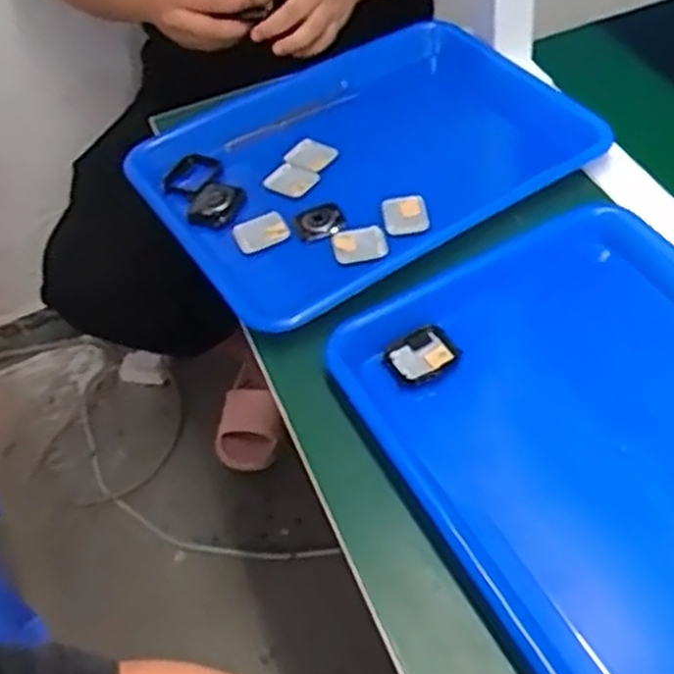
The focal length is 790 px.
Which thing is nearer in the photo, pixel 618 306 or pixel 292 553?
pixel 618 306

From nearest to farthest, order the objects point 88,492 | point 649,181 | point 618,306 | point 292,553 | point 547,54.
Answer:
1. point 618,306
2. point 649,181
3. point 547,54
4. point 292,553
5. point 88,492

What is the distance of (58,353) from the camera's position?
1515mm

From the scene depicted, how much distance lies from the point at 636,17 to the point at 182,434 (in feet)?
3.13

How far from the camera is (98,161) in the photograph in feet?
3.51

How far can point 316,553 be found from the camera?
1192mm

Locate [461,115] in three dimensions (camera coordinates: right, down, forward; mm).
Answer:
(117, -206, 730)

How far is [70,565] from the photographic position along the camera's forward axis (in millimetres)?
1283

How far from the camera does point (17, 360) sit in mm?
1504

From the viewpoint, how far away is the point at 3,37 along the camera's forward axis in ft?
3.76

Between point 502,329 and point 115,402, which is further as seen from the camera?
point 115,402

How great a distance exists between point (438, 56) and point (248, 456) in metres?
0.79

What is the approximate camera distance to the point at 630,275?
0.53 meters

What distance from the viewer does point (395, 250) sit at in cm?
57.5

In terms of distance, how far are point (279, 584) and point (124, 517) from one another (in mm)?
277

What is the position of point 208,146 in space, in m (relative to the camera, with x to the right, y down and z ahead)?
(-0.105, -0.158, 0.677)

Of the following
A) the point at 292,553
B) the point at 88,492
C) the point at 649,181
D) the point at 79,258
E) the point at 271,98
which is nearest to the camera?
the point at 649,181

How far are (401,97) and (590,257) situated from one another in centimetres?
26.9

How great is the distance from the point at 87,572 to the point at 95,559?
0.02 m

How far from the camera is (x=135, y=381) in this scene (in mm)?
1437

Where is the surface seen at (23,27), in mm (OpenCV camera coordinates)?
(-414, -412, 1116)

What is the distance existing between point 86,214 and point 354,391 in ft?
2.15
